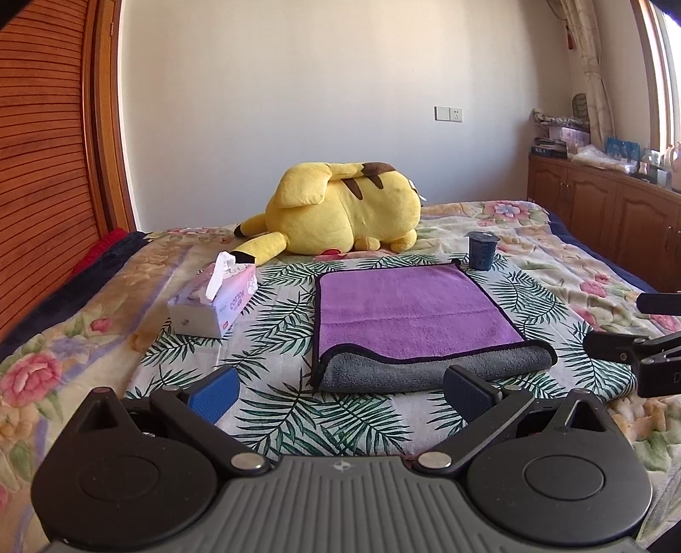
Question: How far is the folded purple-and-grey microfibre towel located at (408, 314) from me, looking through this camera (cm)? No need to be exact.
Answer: approximately 45 cm

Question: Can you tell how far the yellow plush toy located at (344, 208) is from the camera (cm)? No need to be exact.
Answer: approximately 73 cm

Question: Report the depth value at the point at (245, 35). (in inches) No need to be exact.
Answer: approximately 48 in

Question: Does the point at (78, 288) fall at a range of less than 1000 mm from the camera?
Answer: yes

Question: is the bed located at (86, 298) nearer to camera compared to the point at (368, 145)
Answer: yes

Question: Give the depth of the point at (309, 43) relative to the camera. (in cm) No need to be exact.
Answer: approximately 128 cm

